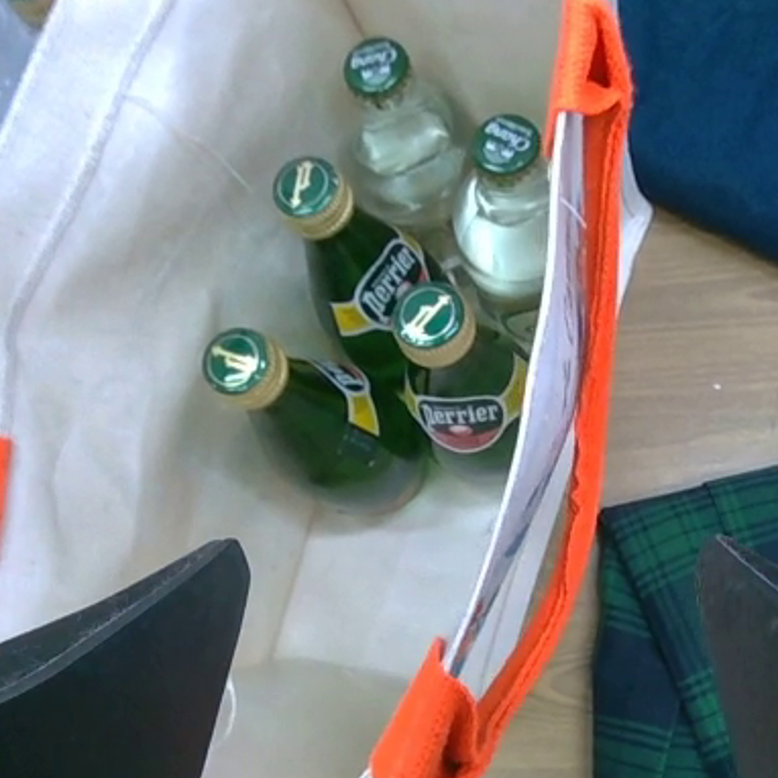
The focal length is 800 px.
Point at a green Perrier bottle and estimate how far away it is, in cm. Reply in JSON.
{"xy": [363, 261], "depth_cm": 33.0}
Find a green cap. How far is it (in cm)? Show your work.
Position in the image: (377, 64)
Edge pixels: (345, 67), (410, 67)
Apparent size = 410 − 345 = 65 px
Actual size ≈ 2.7 cm
Depth = focal length × actual size / apparent size = 800 × 2.7 / 65 = 33.2 cm
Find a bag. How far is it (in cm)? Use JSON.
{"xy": [60, 459], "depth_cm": 26.5}
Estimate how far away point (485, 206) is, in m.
0.335
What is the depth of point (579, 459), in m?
0.334
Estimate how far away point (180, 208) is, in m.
0.299
